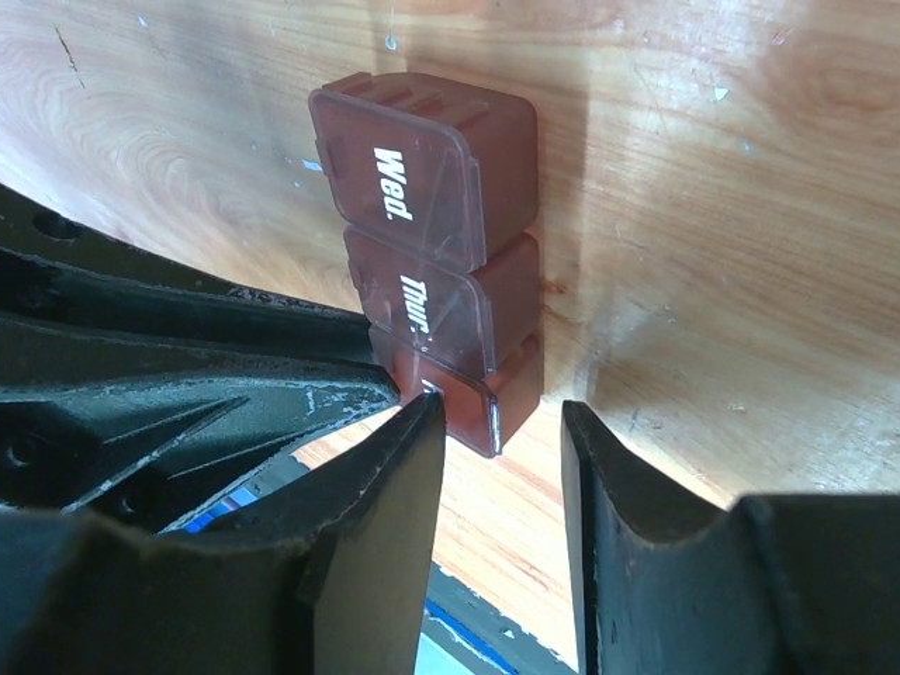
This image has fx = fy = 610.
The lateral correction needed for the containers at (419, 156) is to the left.
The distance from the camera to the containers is 4.0 inches.
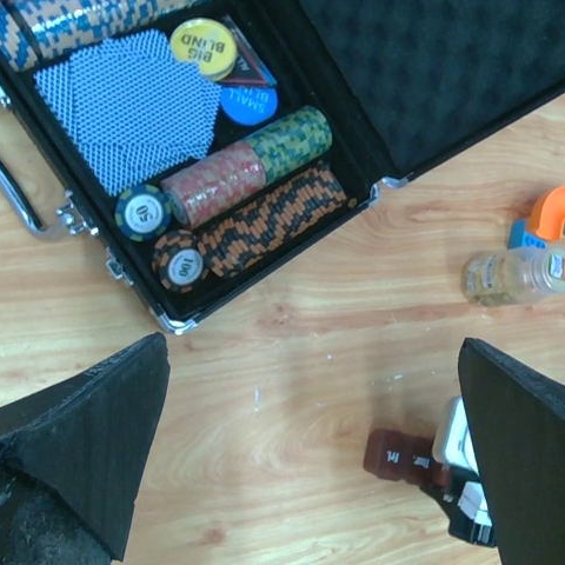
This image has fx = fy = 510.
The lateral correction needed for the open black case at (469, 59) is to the right.
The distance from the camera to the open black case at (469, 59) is 14.5 inches.
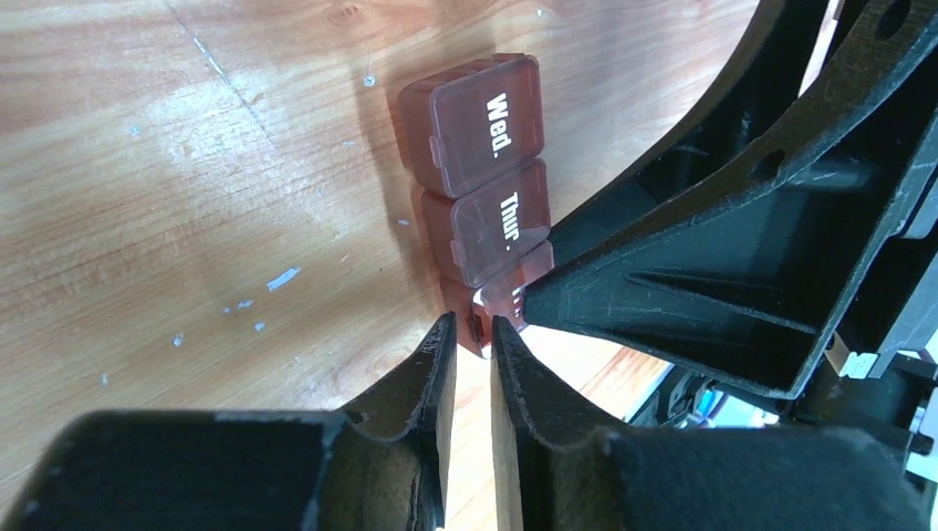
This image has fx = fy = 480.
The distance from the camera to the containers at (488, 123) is 4.8 inches.
